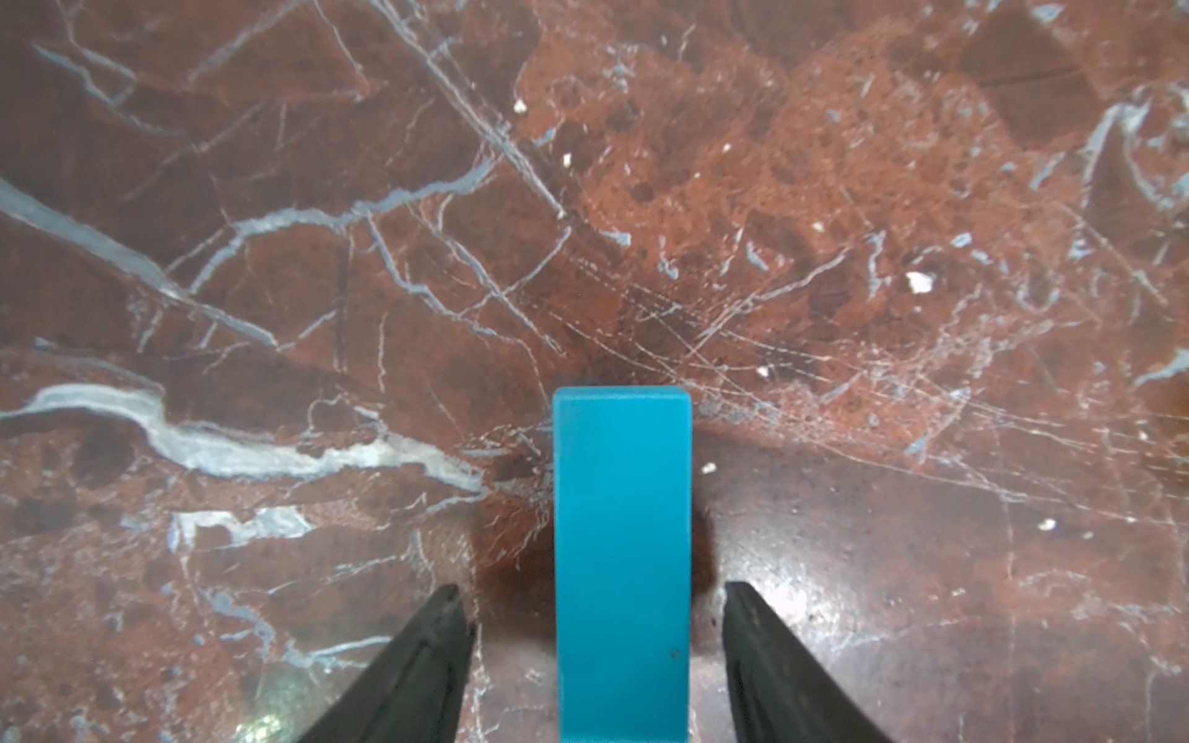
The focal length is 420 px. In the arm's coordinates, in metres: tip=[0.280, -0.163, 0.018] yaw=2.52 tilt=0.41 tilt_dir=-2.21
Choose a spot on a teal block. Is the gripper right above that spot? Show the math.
Teal block: pixel (622, 566)
Spot straight below the gripper: (591, 605)
Gap right in the image ≈ 0.007 m
Gap up in the image ≈ 0.011 m
Image right, in the arm's axes = (cos(yaw), sin(yaw)) = (cos(2.52), sin(2.52)) = (-0.813, 0.582)
Image up, in the arm's axes = (-sin(yaw), cos(yaw)) = (-0.582, -0.813)
Move = gap right × image right + gap up × image up = 0.007 × (-0.813, 0.582) + 0.011 × (-0.582, -0.813) = (-0.012, -0.005) m
Goal = tip + move = (0.280, -0.163) + (-0.012, -0.005) = (0.268, -0.168) m
Distance to move = √((-0.012)² + (-0.005)²) = 0.013 m
Lined up (within 0.02 m)? 0.013 < 0.02, so yes
